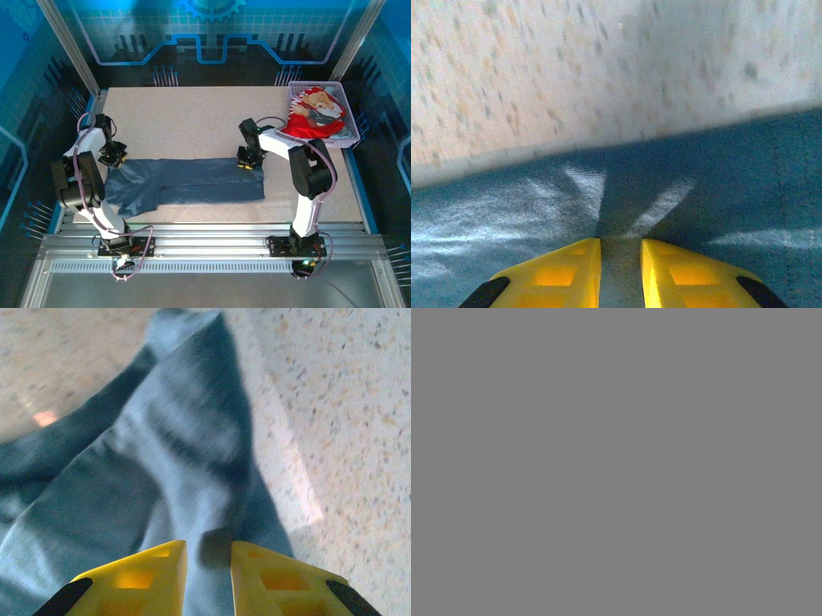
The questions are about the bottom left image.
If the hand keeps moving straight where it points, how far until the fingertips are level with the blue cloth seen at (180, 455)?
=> It's 3.4 centimetres.
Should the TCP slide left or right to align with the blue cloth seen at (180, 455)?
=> My answer: left.
